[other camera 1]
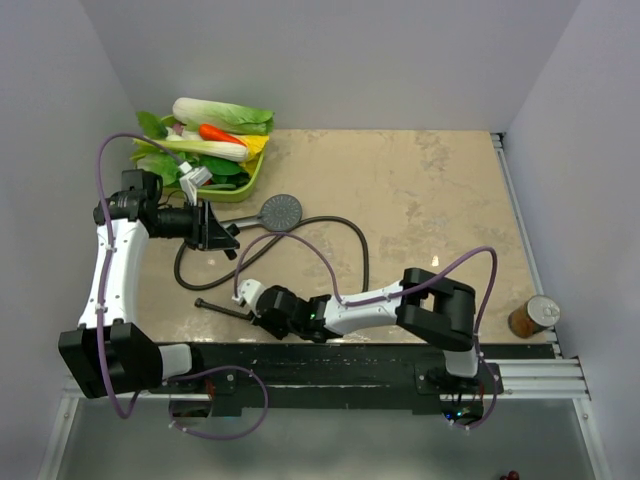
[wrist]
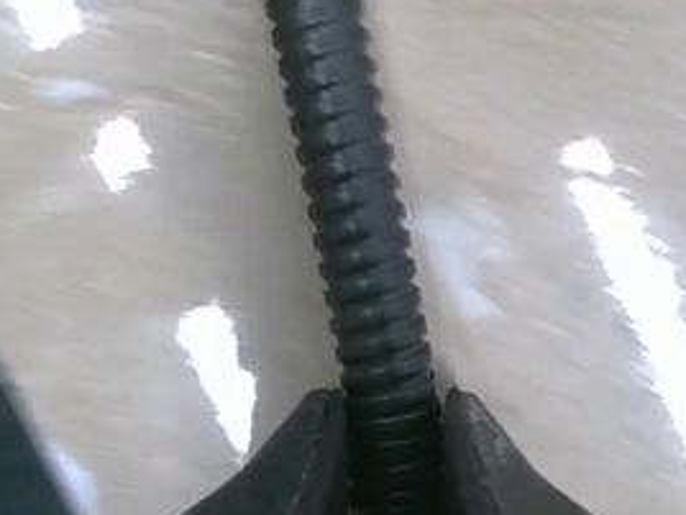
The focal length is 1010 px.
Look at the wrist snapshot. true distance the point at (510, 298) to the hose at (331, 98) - 40 mm
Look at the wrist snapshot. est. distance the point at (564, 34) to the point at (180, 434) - 82 mm
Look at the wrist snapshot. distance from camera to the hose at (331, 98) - 138 mm
